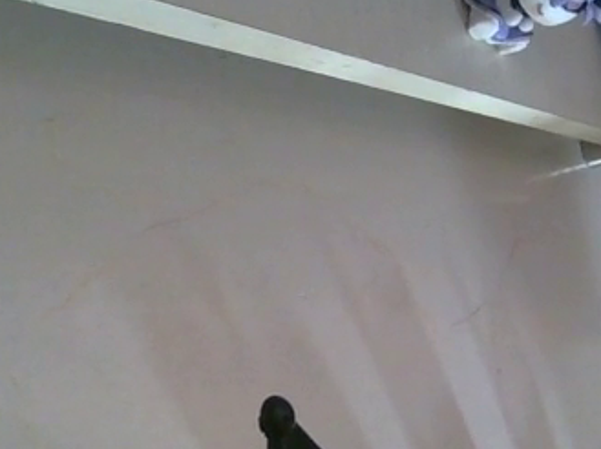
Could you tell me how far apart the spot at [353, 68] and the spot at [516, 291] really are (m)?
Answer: 0.205 m
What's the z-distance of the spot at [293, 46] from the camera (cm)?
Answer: 21.5 cm
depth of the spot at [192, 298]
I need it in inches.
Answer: 9.7 in
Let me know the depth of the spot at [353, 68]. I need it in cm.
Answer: 23.6 cm
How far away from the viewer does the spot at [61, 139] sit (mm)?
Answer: 227 mm
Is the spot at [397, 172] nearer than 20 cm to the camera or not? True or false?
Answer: False
